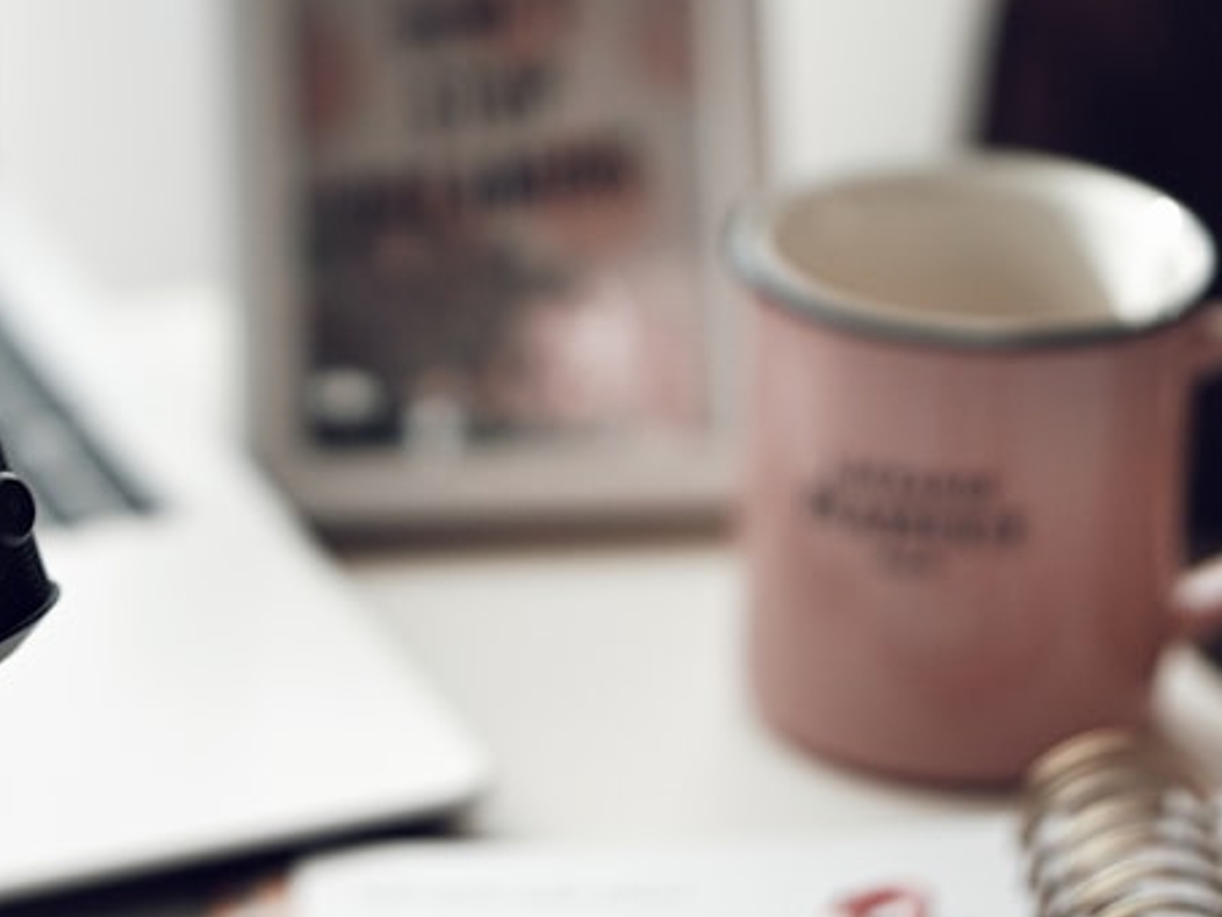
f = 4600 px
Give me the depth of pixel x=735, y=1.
90.0 centimetres.

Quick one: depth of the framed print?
90.7 centimetres.

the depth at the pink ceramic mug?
76.0 centimetres.

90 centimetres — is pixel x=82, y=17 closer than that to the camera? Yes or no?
No.

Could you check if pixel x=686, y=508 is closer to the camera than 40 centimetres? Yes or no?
No.

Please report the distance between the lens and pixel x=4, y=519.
61.9 centimetres.

